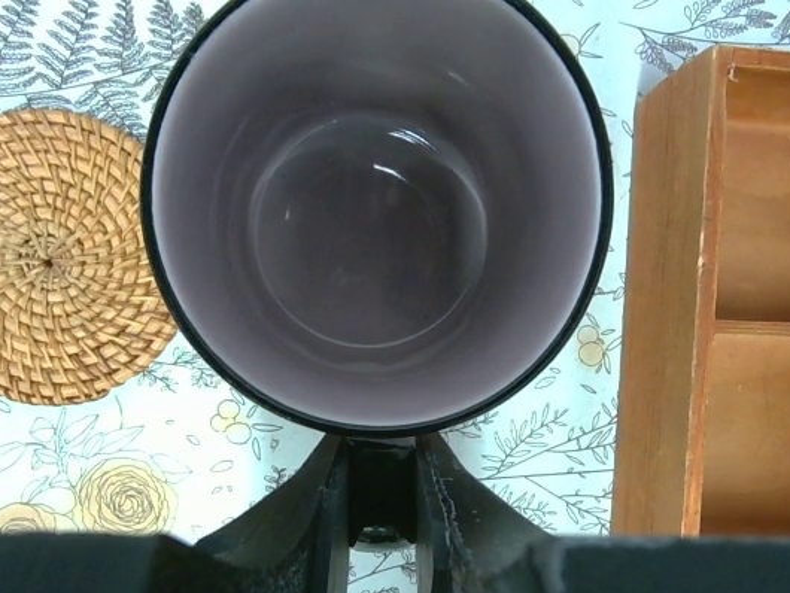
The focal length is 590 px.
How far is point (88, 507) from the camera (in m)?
0.22
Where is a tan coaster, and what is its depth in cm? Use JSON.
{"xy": [32, 294], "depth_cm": 21.0}
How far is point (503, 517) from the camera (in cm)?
8.6
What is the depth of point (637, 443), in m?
0.22
